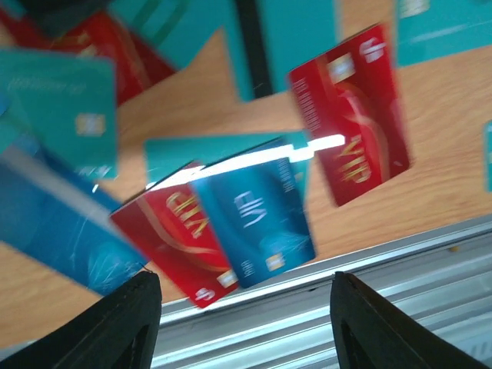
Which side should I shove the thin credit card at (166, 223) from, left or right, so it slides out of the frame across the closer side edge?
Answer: right
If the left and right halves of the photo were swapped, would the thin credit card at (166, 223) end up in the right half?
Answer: yes
